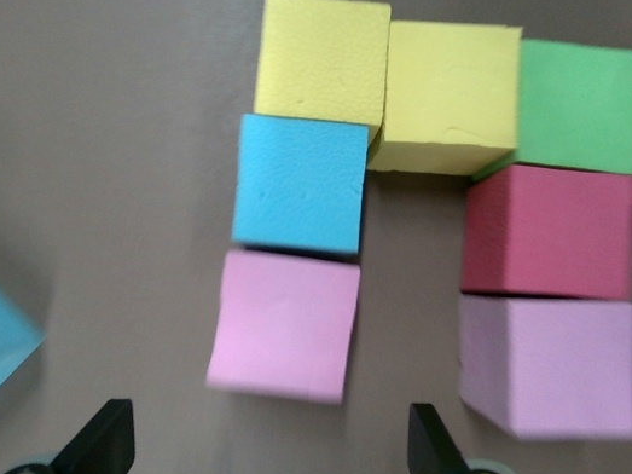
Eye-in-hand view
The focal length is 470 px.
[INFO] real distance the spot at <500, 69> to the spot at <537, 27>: 0.097 m.
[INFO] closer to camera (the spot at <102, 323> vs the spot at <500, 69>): The spot at <500, 69>.
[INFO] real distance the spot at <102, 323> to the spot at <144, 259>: 0.044 m.
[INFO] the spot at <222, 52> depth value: 0.285 m.
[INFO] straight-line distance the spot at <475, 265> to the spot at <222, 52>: 0.194 m.
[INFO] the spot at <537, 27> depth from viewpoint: 0.295 m.
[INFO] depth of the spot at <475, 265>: 0.258 m.
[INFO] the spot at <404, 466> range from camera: 0.266 m.
